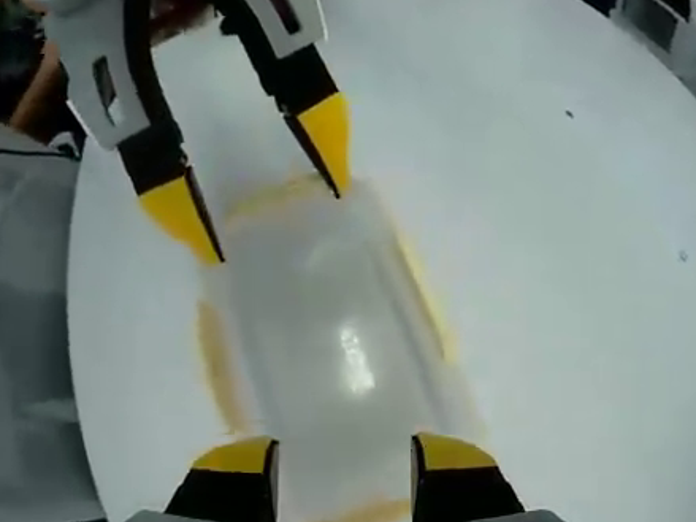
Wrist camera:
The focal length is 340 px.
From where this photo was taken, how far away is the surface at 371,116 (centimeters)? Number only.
30.5

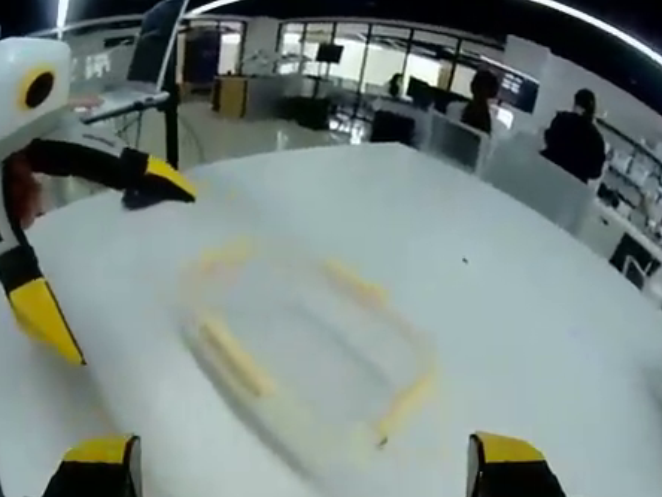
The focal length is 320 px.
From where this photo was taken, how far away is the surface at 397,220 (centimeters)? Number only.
51.4

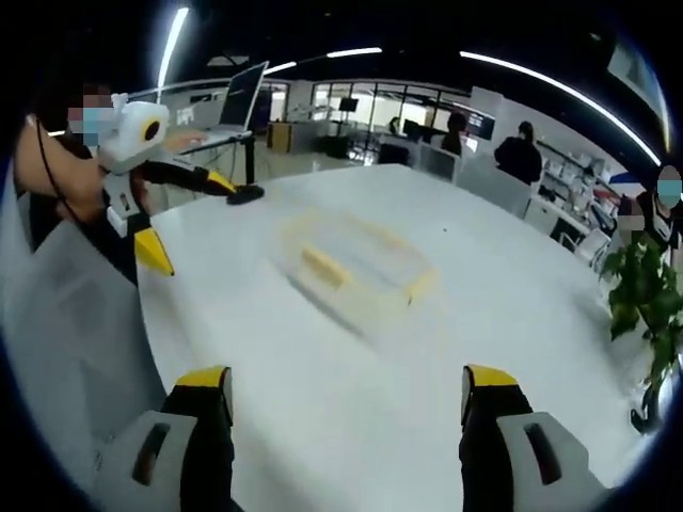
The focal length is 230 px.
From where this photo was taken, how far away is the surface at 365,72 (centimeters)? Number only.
399.4

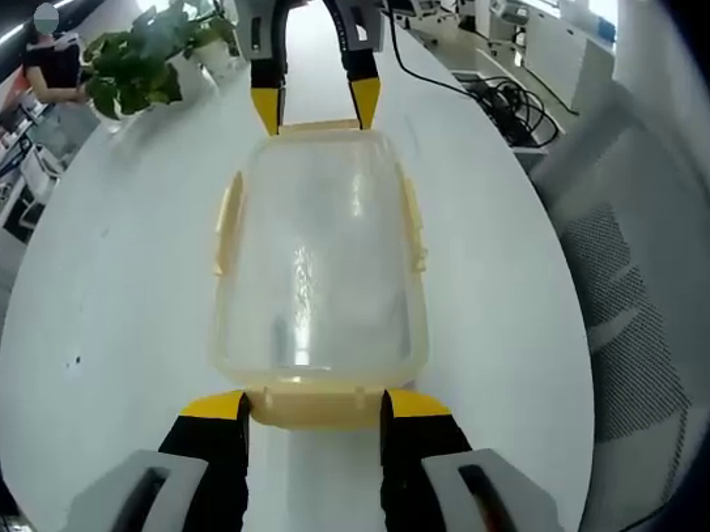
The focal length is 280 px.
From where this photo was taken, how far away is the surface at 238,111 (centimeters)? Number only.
39.6

